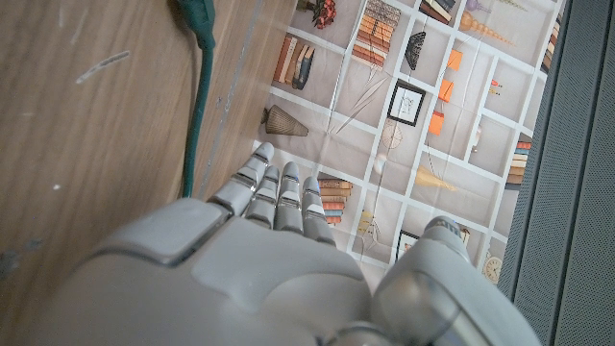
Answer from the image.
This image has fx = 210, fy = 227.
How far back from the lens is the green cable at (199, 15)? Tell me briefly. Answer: About 17.0 centimeters.
